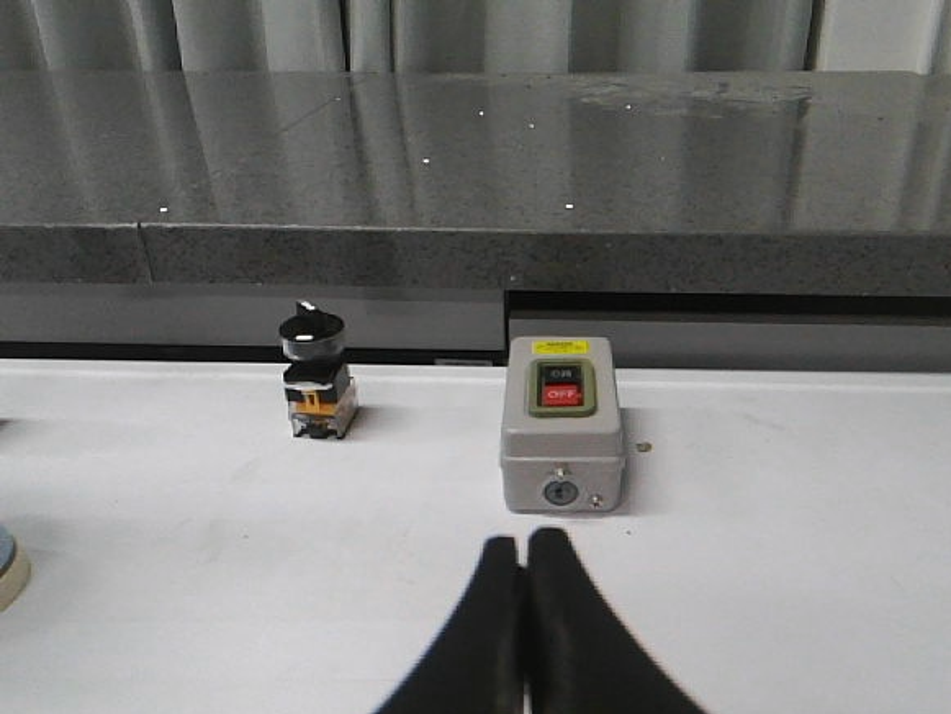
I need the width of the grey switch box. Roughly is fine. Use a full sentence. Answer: The breadth of the grey switch box is about 0.06m.
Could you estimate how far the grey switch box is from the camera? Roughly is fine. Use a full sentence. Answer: From where the picture was taken, the grey switch box is about 0.38m away.
